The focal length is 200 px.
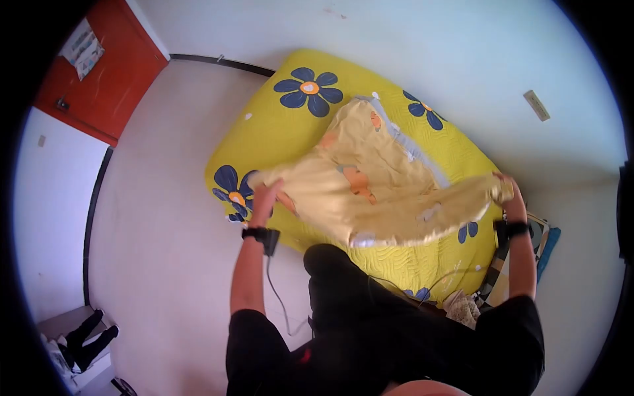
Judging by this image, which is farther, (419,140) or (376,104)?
(419,140)

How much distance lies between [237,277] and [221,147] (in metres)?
0.60

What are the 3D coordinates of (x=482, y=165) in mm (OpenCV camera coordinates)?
(904, -265, 869)

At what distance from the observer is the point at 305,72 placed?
79.9 centimetres

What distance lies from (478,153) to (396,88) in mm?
580

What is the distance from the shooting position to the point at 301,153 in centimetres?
75.6

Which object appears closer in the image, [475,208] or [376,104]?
[475,208]

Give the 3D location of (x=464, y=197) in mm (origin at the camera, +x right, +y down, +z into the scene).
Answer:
(383, -40, 457)

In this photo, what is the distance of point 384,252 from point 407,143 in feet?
1.65

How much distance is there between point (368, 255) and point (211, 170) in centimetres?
74.9

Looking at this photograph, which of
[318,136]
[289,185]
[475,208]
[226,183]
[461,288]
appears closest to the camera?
[475,208]

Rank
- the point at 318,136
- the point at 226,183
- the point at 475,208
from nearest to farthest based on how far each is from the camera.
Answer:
the point at 475,208
the point at 226,183
the point at 318,136

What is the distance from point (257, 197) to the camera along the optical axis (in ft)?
1.60

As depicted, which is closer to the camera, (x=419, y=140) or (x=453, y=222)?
(x=453, y=222)

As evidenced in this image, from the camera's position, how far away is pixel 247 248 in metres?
0.42

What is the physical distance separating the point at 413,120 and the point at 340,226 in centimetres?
69.3

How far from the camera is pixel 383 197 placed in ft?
2.46

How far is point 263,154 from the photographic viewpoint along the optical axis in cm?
73.3

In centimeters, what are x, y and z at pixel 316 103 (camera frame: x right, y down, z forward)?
(-3.0, -48.1, 80.3)

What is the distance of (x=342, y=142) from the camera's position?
27.71 inches

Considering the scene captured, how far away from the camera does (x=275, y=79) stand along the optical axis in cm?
80.4

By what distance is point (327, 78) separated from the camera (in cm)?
80.5

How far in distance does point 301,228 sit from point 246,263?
1.232ft
